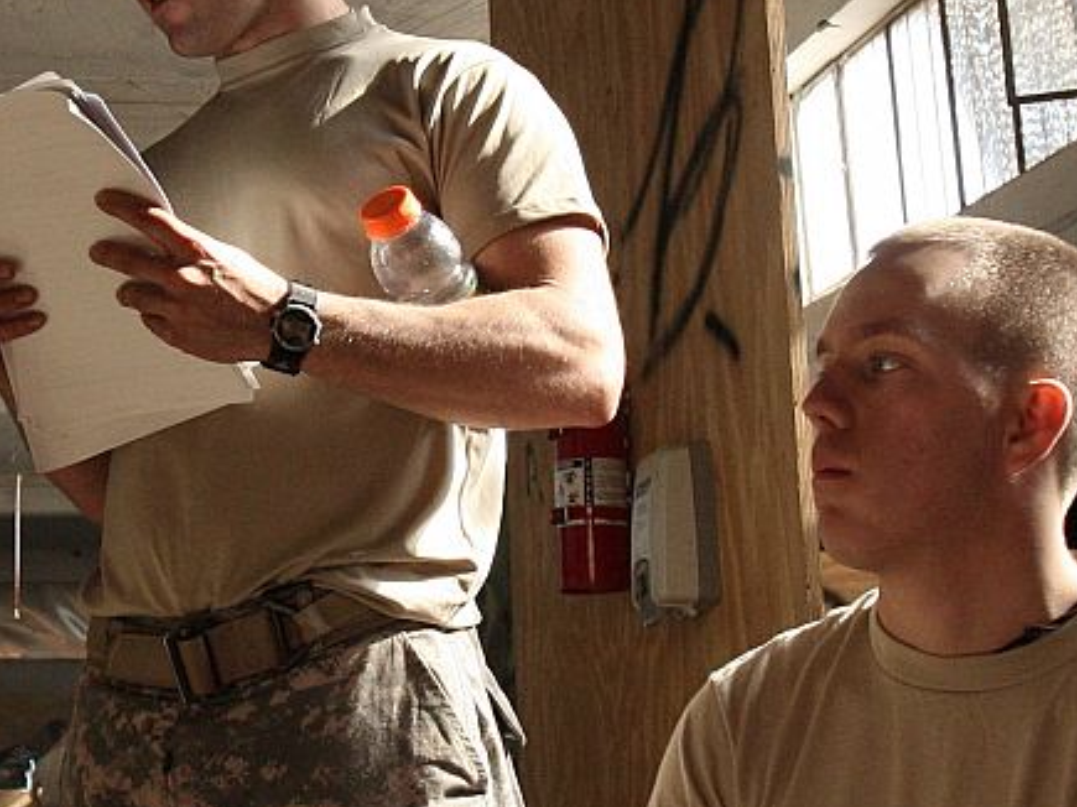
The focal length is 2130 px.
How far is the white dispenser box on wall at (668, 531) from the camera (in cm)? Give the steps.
Edge pixels: (679, 444), (679, 617)
Real size: about 28.3 cm
Apparent size = 617 - 444 = 173 px
Distance from the camera = focal length * real size / apparent size = 2130 * 28.3 / 173 = 348.4 cm
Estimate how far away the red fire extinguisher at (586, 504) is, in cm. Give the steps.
Edge pixels: (590, 428), (590, 596)
Real size: about 30.4 cm
Apparent size = 596 - 428 = 168 px
Distance from the camera = focal length * real size / apparent size = 2130 * 30.4 / 168 = 385.4 cm
